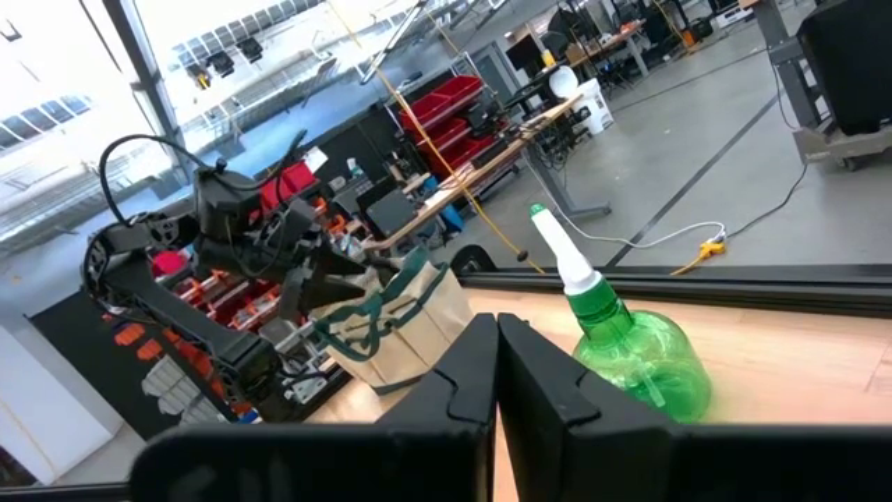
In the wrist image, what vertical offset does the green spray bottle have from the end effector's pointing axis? 0.112 meters down
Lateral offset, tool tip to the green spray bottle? 0.115 meters right
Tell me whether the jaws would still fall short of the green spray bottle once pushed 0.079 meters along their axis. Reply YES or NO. YES
